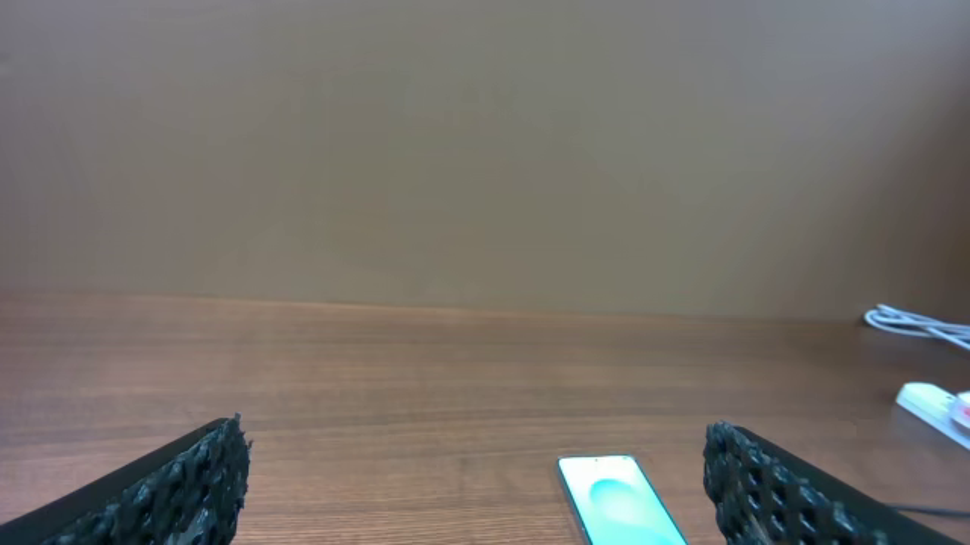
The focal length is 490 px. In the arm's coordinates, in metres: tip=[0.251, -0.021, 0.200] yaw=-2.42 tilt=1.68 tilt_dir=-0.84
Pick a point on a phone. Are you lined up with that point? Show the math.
Phone: at (622, 512)
Going straight down, the gripper lands: below the image
Offset right in the image ≈ 0.128 m
Offset up in the image ≈ 0.197 m
Image right, in the arm's axes = (cos(yaw), sin(yaw)) = (cos(-2.42), sin(-2.42)) = (-0.751, -0.661)
Image up, in the arm's axes = (-sin(yaw), cos(yaw)) = (0.661, -0.751)
Move = offset right × image right + offset up × image up = 0.128 × (-0.751, -0.661) + 0.197 × (0.661, -0.751) = (0.034, -0.233) m
New position = tip + move = (0.251, -0.021) + (0.034, -0.233) = (0.285, -0.254) m
Length of the move = √(0.034² + (-0.233)²) = 0.235 m
Lined up (within 0.02 m)? 0.235 ≥ 0.02, so no
